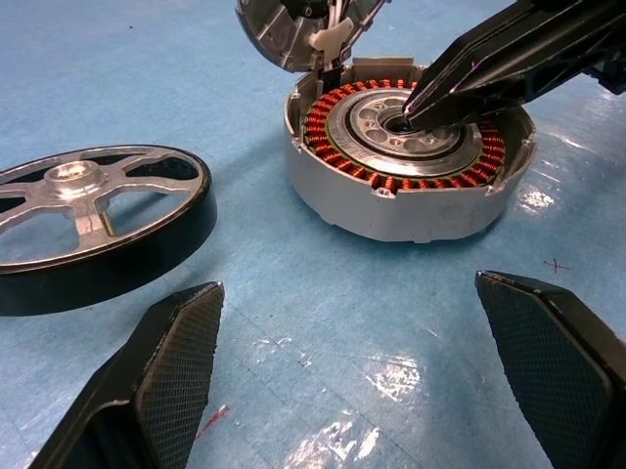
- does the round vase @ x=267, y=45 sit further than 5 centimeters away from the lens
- I don't see the round vase anywhere in the frame.
